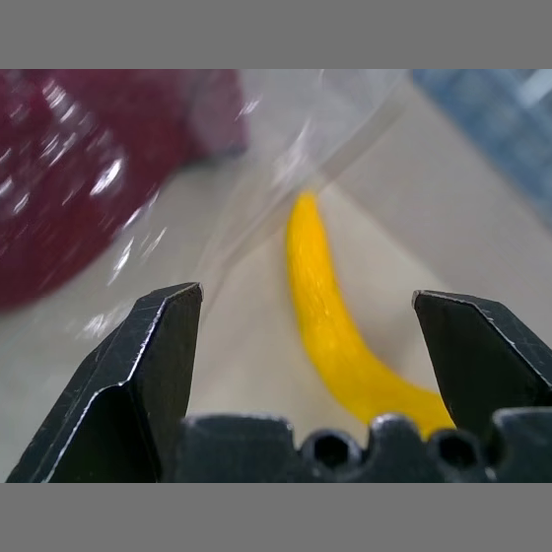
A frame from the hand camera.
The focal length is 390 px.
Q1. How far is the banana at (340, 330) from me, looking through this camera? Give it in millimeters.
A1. Close to 189 mm.

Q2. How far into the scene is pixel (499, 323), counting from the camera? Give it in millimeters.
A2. Looks like 70 mm.

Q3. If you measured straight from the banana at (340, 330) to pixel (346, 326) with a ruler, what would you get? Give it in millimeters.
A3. The distance is about 4 mm.

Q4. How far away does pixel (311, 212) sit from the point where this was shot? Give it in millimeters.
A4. About 216 mm.

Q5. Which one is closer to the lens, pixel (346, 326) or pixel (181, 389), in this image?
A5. Pixel (181, 389) is closer.

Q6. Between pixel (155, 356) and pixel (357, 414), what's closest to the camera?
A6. Closer: pixel (155, 356)

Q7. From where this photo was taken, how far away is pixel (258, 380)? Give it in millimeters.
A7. Depth: 181 mm.

